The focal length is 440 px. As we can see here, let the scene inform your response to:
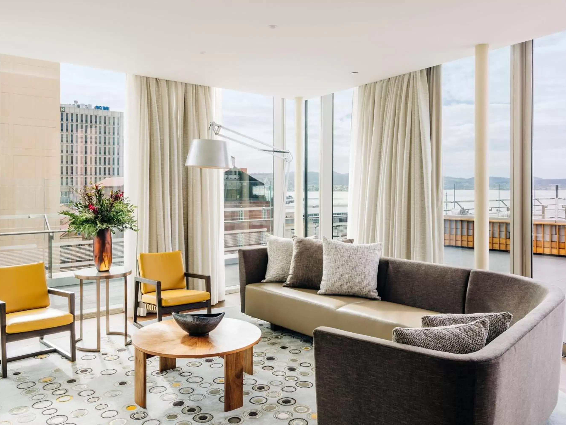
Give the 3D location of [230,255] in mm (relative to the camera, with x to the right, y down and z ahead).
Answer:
(-691, 568, 5856)

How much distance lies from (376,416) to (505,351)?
0.53 metres

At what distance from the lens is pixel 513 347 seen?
5.49 feet

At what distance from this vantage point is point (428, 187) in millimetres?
4479

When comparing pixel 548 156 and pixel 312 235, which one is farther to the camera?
pixel 312 235

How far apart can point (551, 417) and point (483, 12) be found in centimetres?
259

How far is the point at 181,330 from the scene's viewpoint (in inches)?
120

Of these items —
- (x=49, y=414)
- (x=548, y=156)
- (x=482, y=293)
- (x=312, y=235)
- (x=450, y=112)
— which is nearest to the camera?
(x=49, y=414)

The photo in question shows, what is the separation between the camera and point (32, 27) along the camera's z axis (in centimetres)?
326

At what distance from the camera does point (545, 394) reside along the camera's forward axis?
2167 millimetres

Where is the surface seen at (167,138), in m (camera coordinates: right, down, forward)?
(-1.28, -0.82, 4.91)

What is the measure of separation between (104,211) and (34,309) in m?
0.97

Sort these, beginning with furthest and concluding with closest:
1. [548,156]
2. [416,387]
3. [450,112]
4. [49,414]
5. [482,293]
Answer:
[450,112] → [548,156] → [482,293] → [49,414] → [416,387]

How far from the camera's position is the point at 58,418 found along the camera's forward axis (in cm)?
250

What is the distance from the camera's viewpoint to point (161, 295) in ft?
12.7

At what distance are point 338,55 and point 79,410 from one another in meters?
3.41

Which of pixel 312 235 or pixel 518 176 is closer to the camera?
pixel 518 176

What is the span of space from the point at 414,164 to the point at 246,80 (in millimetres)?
2013

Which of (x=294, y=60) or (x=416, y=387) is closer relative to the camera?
(x=416, y=387)

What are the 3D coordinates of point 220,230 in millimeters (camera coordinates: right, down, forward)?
(-771, 224, 5463)

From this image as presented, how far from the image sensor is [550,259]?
3773 millimetres

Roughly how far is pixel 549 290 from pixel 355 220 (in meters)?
2.98

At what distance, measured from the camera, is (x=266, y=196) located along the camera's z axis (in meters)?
6.18
